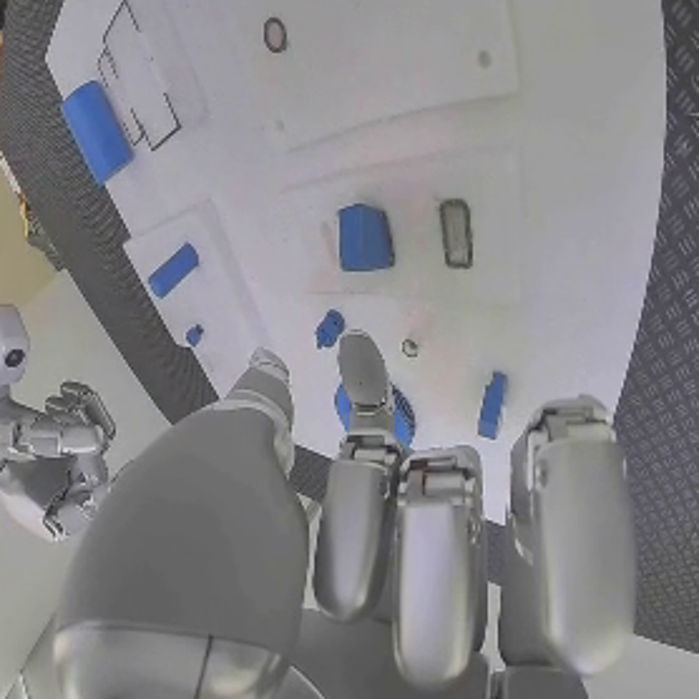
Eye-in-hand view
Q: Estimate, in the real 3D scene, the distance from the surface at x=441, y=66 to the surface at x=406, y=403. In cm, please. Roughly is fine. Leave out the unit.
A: 15
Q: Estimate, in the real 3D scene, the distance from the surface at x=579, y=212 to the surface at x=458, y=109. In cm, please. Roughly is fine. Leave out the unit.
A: 5
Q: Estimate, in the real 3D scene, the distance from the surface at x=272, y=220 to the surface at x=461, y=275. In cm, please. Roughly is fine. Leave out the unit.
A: 11
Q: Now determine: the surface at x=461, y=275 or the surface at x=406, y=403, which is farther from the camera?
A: surface at x=406, y=403
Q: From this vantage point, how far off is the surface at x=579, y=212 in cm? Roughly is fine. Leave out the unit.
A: 11
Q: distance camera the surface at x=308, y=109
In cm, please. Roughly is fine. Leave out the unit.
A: 14
